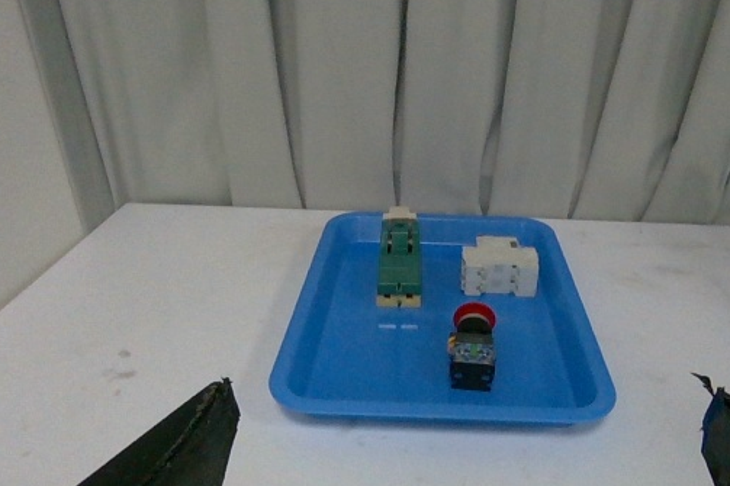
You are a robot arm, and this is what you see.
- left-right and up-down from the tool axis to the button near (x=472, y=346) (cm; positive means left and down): -4, 22
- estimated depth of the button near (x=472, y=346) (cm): 47
